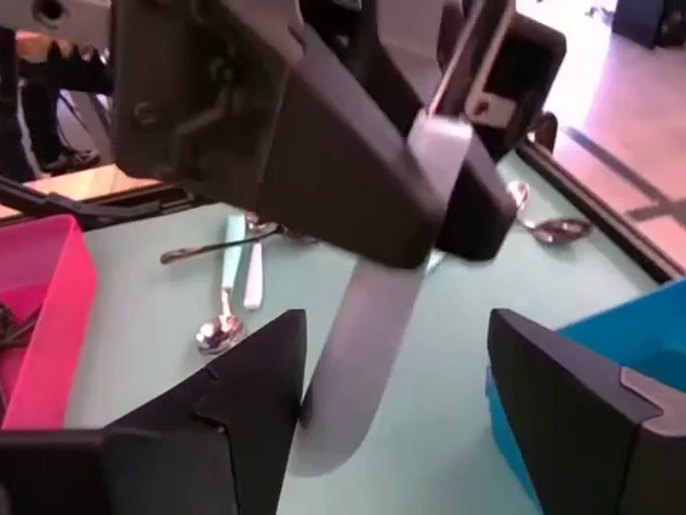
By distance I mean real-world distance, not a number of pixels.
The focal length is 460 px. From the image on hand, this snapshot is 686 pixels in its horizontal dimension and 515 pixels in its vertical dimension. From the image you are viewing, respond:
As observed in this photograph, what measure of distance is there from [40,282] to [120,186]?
0.161m

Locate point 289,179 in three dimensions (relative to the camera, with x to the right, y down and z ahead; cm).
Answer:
(-0.9, -1.3, 7.5)

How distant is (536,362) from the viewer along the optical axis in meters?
0.083

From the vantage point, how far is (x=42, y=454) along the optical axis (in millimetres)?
34

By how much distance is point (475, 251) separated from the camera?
69 millimetres

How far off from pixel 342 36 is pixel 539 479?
111 millimetres

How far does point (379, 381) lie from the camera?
8.2 cm

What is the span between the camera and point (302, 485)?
0.998 ft

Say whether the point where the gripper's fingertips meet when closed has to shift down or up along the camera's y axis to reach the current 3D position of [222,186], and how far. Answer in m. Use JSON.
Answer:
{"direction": "up", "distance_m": 0.032}

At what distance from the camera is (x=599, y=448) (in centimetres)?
6.6

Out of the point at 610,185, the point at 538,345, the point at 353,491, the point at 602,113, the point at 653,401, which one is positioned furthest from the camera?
the point at 602,113

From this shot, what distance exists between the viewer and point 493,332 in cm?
10.3

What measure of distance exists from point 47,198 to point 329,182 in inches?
21.51

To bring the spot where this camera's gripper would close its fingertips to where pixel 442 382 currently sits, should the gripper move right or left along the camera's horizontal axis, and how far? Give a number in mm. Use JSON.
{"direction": "right", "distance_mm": 59}

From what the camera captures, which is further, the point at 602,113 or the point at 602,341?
the point at 602,113

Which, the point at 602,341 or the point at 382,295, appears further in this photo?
the point at 602,341

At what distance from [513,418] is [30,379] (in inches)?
13.52

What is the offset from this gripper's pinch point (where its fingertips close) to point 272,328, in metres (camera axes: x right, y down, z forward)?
(-0.030, -0.004, -0.016)

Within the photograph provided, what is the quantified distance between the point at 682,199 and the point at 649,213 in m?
0.174

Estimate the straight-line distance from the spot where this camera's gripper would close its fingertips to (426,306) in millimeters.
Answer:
301

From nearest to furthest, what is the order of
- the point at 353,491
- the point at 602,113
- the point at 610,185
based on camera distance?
the point at 353,491 → the point at 610,185 → the point at 602,113

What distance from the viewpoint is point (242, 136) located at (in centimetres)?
8.5

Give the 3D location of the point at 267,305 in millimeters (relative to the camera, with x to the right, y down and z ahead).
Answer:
(-67, 43, 427)

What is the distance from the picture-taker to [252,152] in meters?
0.082

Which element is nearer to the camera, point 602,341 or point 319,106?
point 319,106

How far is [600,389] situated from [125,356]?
16.02 inches

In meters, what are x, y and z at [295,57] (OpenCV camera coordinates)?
(-0.007, -0.031, 0.073)
